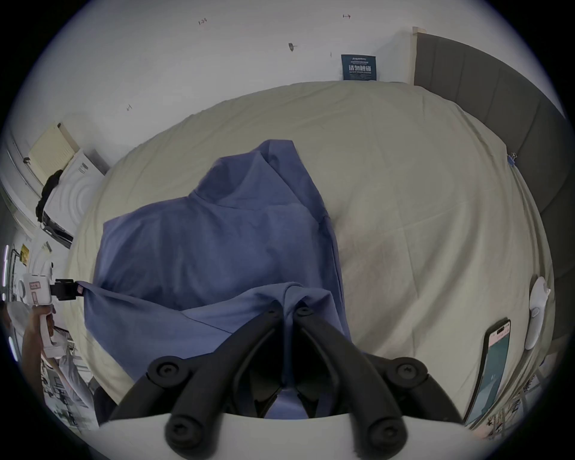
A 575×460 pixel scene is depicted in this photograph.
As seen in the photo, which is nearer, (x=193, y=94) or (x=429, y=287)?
(x=429, y=287)

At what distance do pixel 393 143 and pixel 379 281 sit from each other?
25.1 cm

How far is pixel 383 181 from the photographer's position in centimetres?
21.2

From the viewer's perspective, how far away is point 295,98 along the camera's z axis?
0.43m

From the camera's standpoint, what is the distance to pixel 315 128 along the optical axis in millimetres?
306

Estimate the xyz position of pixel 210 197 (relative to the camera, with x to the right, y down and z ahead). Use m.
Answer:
(-0.111, -0.048, 0.227)

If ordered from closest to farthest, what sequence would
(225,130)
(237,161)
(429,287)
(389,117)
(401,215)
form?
(429,287)
(401,215)
(237,161)
(389,117)
(225,130)

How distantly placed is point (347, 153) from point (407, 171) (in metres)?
0.10

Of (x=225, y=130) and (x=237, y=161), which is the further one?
(x=225, y=130)

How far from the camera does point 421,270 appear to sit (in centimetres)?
14.9

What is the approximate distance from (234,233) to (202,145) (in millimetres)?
334

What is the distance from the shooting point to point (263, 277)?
0.557ft

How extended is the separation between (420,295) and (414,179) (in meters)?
0.17

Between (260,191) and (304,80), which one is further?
(304,80)

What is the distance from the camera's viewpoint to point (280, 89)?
1.721 ft

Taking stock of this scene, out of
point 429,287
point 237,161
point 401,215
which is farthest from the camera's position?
point 237,161

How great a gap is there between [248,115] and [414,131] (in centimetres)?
43.7

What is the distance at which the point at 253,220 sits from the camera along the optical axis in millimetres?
195

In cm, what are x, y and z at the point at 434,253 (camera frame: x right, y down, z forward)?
(17.5, 2.8, 15.2)

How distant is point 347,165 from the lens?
0.24 m

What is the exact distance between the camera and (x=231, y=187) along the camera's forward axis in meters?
0.22

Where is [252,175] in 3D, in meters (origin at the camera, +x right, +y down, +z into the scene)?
(-0.047, -0.073, 0.217)

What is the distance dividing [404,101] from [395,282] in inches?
20.79
